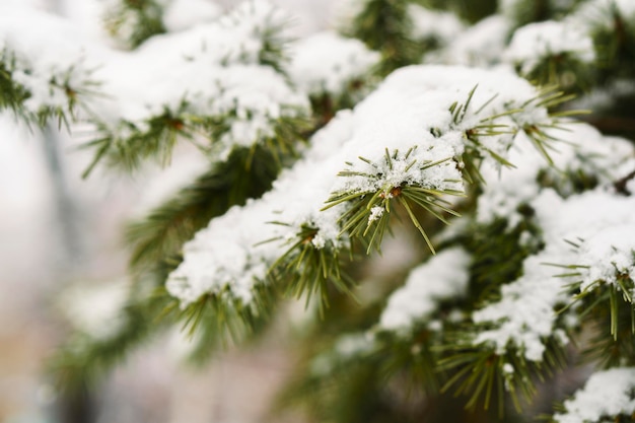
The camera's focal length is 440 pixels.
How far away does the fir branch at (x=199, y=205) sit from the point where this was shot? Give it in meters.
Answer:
Roughly 0.252 m
